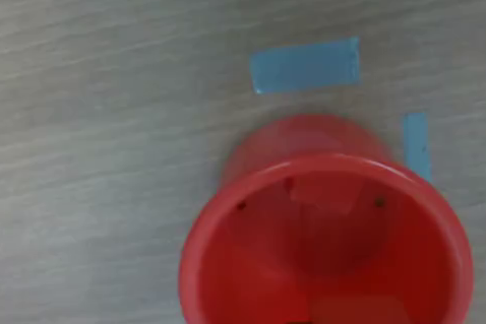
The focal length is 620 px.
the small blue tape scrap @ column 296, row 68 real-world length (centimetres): 4.4
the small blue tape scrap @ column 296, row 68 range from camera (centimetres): 25.3
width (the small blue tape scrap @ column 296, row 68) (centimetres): 1.8
